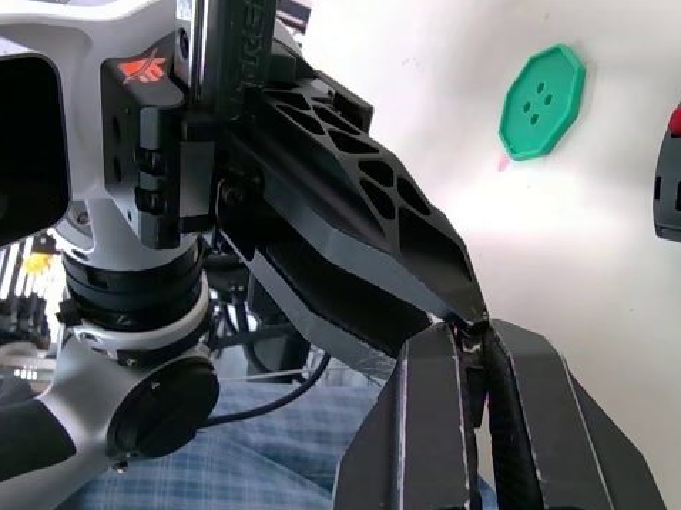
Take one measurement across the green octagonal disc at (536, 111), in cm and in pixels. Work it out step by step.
True size ≈ 4.7 cm
Edge pixels: (508, 154), (575, 55)
Apparent size = √((575 − 508)² + (154 − 55)²) = 120 px
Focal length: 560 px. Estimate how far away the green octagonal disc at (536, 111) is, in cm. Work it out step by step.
Depth = focal length × true size / apparent size = 560 × 4.7 / 120 = 21.9 cm
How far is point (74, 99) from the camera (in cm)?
13.0
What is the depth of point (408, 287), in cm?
10.4
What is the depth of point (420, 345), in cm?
8.5
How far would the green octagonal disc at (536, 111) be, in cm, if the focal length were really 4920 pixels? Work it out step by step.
Depth = focal length × true size / apparent size = 4920 × 4.7 / 120 = 192.7 cm
